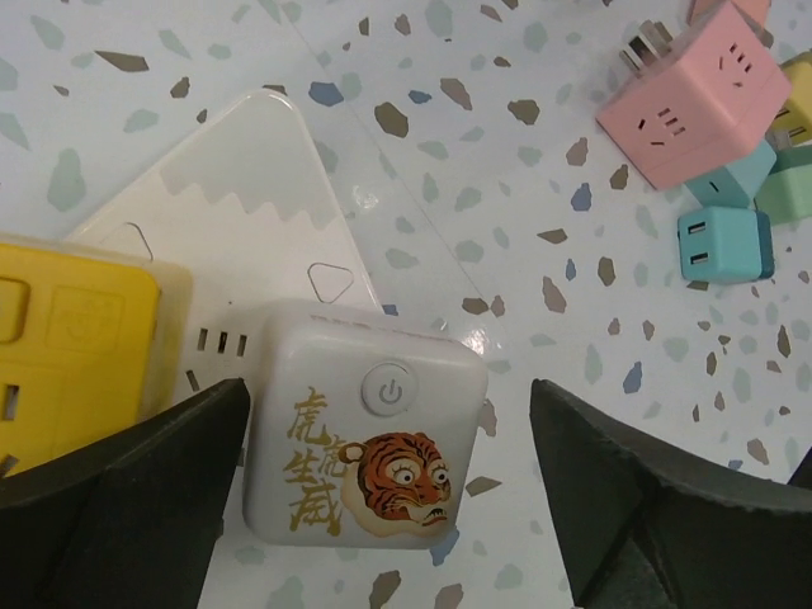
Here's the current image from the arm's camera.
The yellow cube seen at (x=70, y=343) is placed, relative to the white tiger-printed cube seen at (x=368, y=438), to the left in this shot.
In image terms, the vertical direction the yellow cube seen at (x=70, y=343) must move to reach the white tiger-printed cube seen at (x=368, y=438) is down.
